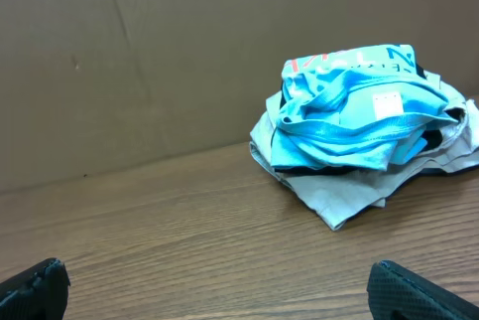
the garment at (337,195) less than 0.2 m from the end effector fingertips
no

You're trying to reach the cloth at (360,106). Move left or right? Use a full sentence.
Relative to my fingers, the cloth at (360,106) is on my right.

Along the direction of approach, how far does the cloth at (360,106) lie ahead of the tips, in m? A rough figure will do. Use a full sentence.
The approach-axis offset between the TCP and the cloth at (360,106) is 0.25 m.

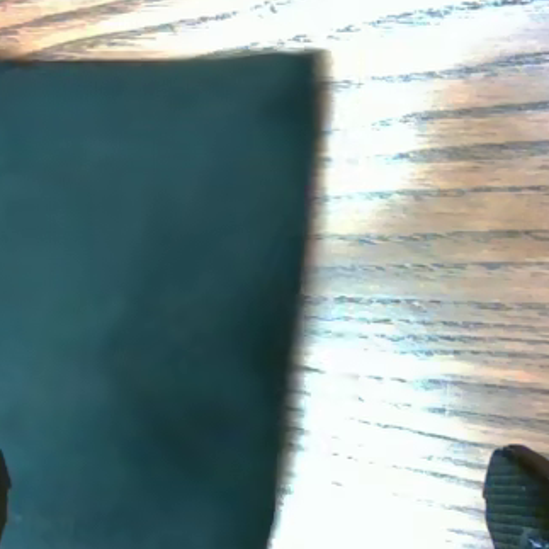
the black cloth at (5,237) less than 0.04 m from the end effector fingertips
no

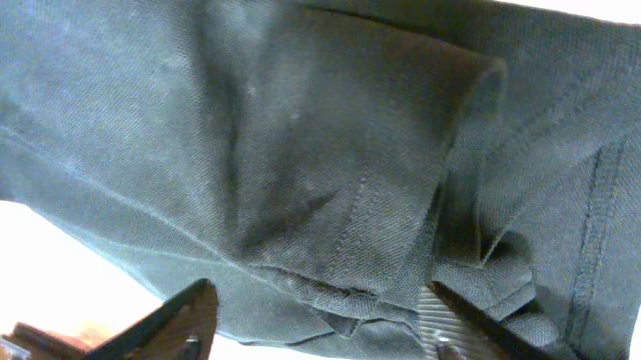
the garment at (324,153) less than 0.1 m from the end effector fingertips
yes

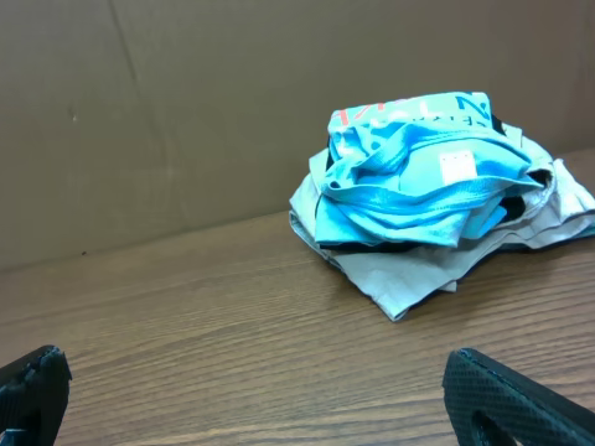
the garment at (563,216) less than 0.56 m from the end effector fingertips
yes

